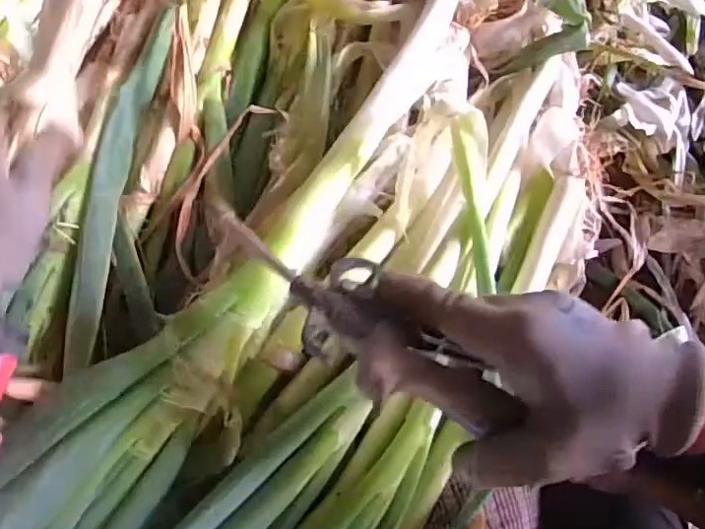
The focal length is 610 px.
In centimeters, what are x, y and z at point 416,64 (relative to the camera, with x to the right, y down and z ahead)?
(5.5, -15.2, 45.5)

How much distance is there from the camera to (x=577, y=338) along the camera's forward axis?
0.256 m

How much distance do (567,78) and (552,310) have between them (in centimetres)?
31.0

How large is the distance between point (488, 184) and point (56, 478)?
13.46 inches

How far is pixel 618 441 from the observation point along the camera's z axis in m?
0.236

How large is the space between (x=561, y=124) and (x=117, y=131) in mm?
361

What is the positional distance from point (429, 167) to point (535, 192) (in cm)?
8.8

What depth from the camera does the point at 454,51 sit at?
489 mm

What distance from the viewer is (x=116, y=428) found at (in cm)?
33.2

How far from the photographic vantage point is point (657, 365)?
9.52 inches

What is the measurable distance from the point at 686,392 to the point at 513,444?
0.081m

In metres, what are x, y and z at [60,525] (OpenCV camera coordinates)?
(-0.163, 0.166, 0.313)

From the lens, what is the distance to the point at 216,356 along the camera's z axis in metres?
0.359

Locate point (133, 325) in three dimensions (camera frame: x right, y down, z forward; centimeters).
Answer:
(-15.6, 4.7, 41.8)

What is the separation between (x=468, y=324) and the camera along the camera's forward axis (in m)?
0.277

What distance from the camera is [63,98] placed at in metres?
0.303

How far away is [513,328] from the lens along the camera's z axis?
263mm
